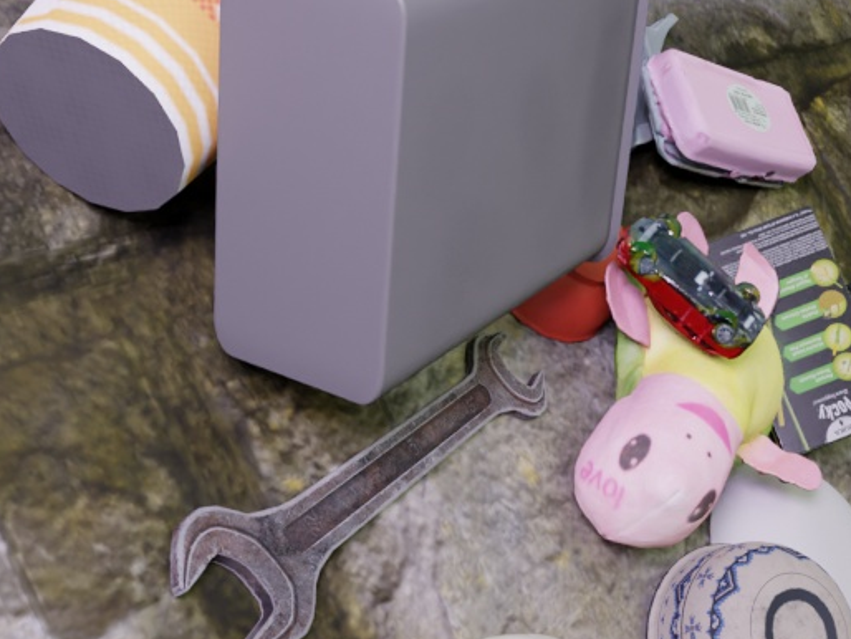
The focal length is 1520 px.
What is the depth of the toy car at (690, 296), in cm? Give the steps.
Opposite edges: (625, 232), (755, 340)
Actual size ≈ 9.1 cm
Size in the image = sqrt((755 - 625)^2 + (340 - 232)^2) = 169 px
Depth = focal length * actual size / size in the image = 1520 * 9.1 / 169 = 81.8 cm
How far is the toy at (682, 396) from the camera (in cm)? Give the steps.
Opposite edges: (621, 265), (621, 545)
Actual size ≈ 16.1 cm
Size in the image = 545 - 265 = 280 px
Depth = focal length * actual size / size in the image = 1520 * 16.1 / 280 = 87.4 cm
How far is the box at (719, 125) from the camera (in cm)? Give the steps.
Opposite edges: (644, 96), (816, 158)
Actual size ≈ 12.7 cm
Size in the image = sqrt((816 - 644)^2 + (158 - 96)^2) = 183 px
Depth = focal length * actual size / size in the image = 1520 * 12.7 / 183 = 105.5 cm
